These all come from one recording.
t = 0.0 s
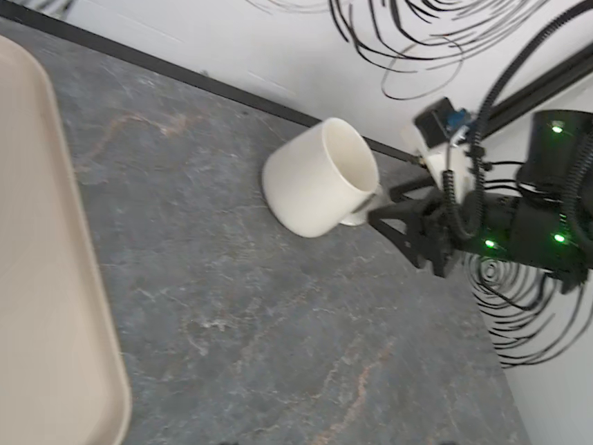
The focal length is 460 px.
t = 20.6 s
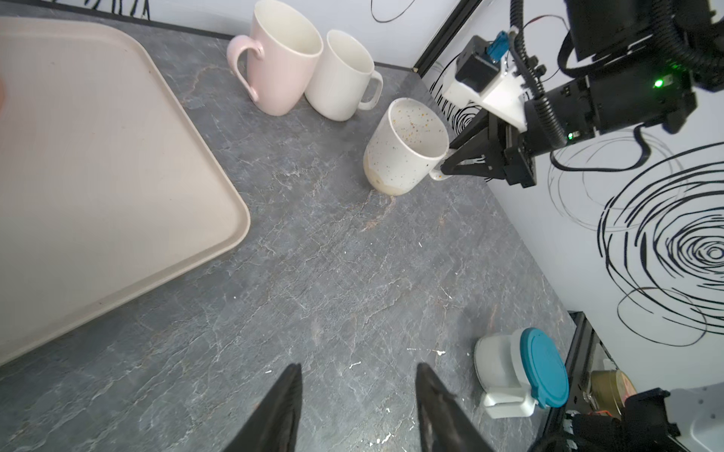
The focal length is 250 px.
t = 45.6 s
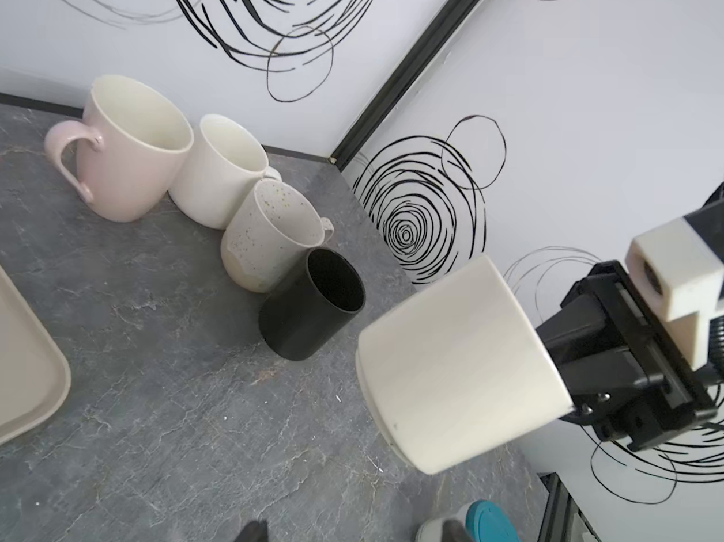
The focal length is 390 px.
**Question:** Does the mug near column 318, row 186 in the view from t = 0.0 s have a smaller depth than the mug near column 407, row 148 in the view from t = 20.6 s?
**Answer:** no

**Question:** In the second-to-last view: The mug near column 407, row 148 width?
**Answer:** 87 mm

